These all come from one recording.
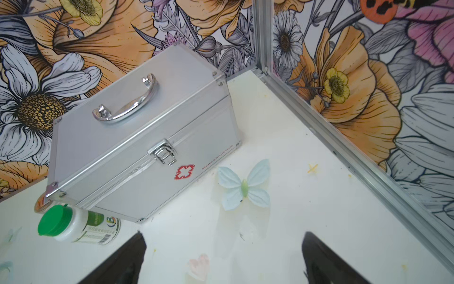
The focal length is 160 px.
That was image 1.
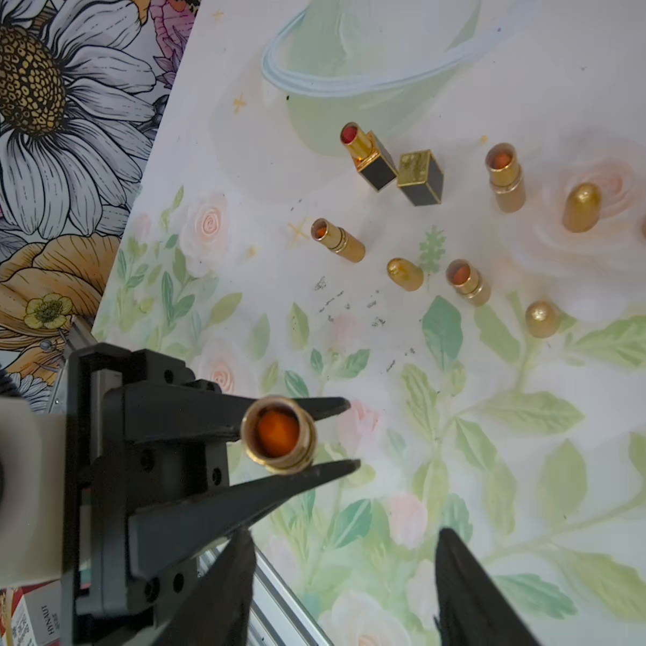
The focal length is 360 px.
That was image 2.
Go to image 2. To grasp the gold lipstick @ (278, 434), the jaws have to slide left.
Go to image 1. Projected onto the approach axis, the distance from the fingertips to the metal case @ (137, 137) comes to 12.1 cm.
